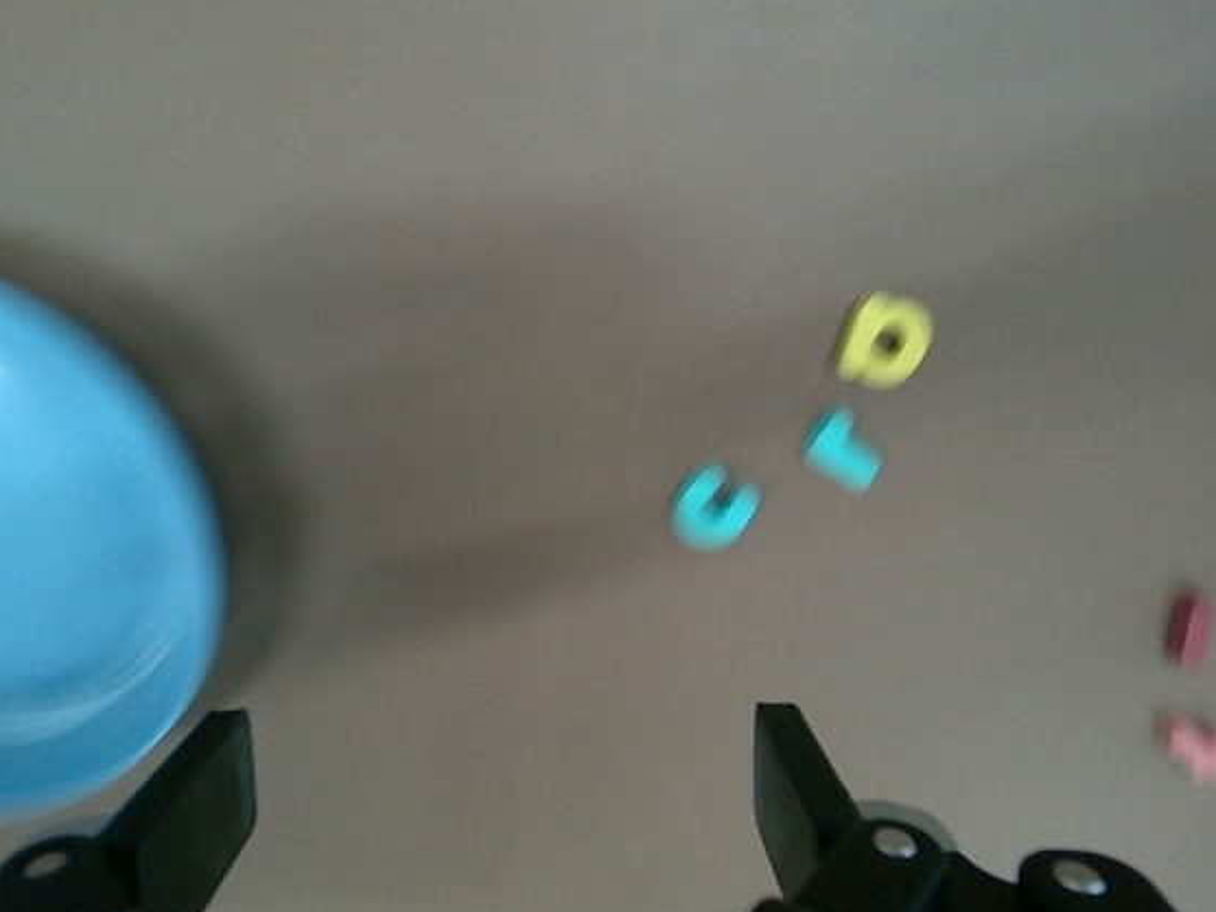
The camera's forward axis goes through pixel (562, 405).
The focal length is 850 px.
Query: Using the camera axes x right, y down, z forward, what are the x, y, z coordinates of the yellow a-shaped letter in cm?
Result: 10.6, -2.4, 27.4
